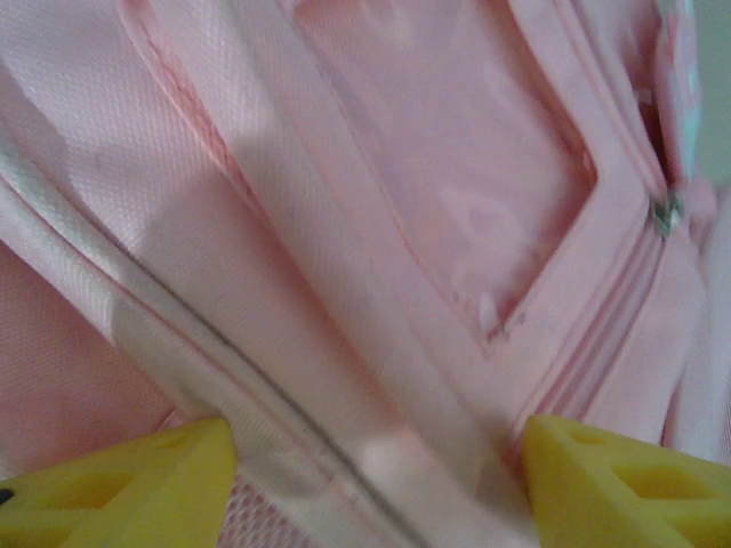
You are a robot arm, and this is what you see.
How far is the surface at (x=79, y=55) away from the surface at (x=310, y=227)? In inches, please.
1.9
Any student bag in view? Return a boolean.
true
How far is the surface at (x=643, y=449) from me, looking through this camera? In inches, please.
2.9
